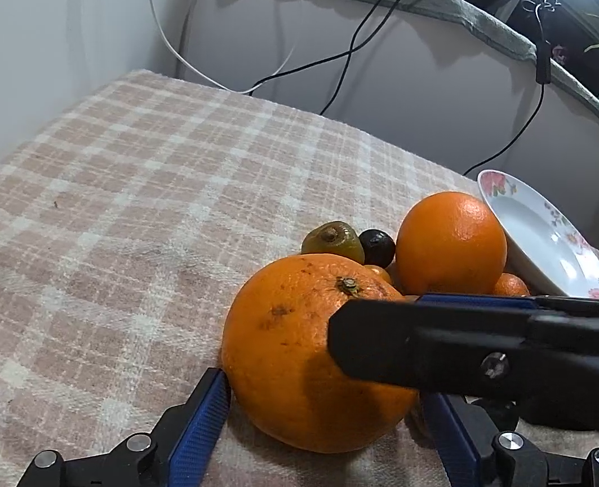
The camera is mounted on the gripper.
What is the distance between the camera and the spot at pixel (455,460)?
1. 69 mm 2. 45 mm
1
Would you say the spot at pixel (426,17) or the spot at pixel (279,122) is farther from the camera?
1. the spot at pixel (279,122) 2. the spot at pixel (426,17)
2
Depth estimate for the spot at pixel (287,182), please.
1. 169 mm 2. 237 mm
2
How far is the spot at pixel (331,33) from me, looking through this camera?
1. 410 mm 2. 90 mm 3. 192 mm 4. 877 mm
1
